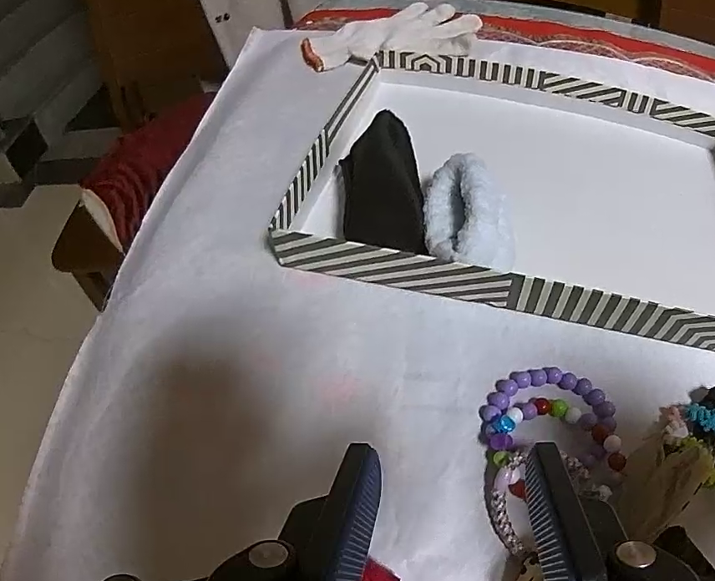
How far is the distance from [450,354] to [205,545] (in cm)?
17.1

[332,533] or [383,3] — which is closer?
[332,533]

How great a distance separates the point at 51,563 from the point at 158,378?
136mm

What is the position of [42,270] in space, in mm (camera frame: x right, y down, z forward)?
(-1030, -80, 1437)

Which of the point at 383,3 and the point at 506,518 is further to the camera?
the point at 383,3

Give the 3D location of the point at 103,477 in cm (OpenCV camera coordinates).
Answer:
(-15.4, 10.4, 26.2)

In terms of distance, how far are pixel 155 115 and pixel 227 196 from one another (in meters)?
0.853

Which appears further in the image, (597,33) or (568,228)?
(597,33)

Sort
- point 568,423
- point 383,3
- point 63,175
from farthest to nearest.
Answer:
point 63,175 → point 383,3 → point 568,423

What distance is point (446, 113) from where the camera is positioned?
0.412m

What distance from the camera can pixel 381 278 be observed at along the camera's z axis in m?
0.310

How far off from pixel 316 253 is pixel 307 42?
0.306 metres

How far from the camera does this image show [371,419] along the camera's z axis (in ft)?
0.875

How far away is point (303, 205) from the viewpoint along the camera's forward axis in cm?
34.2

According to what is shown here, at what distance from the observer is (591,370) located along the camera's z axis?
0.268m

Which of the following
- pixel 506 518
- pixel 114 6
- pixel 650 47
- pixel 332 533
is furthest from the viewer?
pixel 114 6

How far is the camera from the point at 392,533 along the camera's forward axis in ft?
0.754

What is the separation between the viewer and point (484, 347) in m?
0.284

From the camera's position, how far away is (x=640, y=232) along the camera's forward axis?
321mm

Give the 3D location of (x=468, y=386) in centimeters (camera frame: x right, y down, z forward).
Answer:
(6.0, 5.2, 27.1)

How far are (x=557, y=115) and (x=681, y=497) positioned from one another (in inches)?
12.91

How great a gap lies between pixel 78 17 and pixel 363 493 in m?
2.679

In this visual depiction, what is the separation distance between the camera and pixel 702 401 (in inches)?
9.37
